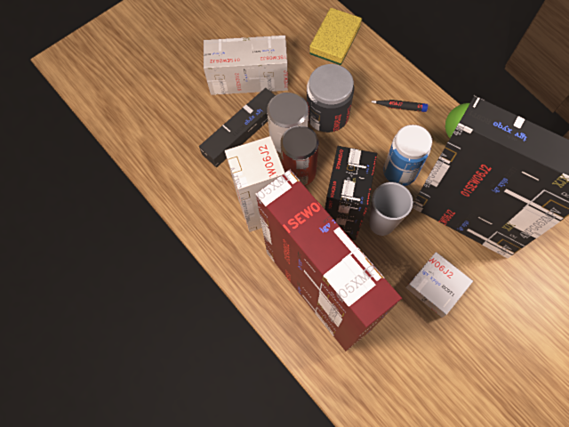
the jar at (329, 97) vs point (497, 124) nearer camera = point (497, 124)
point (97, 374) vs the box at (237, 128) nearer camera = the box at (237, 128)
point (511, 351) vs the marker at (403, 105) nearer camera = point (511, 351)
